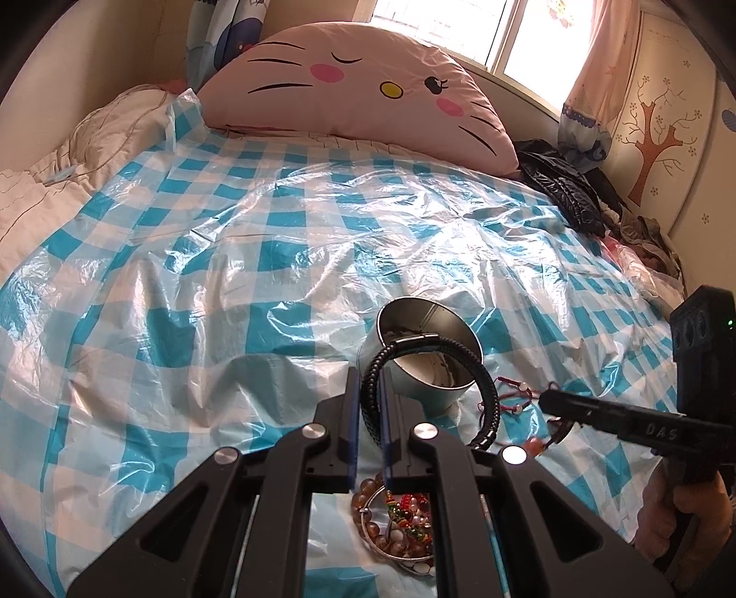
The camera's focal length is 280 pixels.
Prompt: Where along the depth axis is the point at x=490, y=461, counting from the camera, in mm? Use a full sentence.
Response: In camera coordinates, the point at x=490, y=461 has a depth of 70 millimeters.

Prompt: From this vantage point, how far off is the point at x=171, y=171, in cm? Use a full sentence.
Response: The point at x=171, y=171 lies at roughly 39.5 centimeters from the camera.

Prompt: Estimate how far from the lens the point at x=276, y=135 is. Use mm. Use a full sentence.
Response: The distance from the camera to the point at x=276, y=135 is 672 millimeters.

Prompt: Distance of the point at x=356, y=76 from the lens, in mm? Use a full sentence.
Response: The point at x=356, y=76 appears at a camera distance of 609 millimeters.

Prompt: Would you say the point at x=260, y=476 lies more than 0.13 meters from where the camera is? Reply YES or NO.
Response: NO

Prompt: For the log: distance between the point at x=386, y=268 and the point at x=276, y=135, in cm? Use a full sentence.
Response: As the crow flies, the point at x=386, y=268 to the point at x=276, y=135 is 62.7 centimeters.

